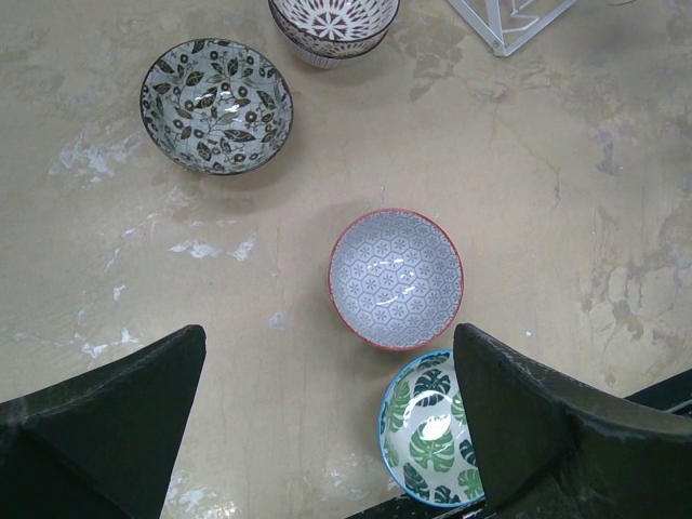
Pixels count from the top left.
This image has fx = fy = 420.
the dark speckled bowl at (216, 106) z distance from camera: 37.7 cm
the pale pink-grey bowl at (395, 279) ↔ the dark speckled bowl at (216, 106) distance: 22.3 cm
d_depth(the spot at pixel (656, 163), the green leafy bowl at (433, 438)): 12.8 cm
Euclidean distance the spot at pixel (581, 318) to the brown-white lattice bowl at (334, 24): 39.2 cm
the pale pink-grey bowl at (395, 279) distance from lens: 37.3 cm
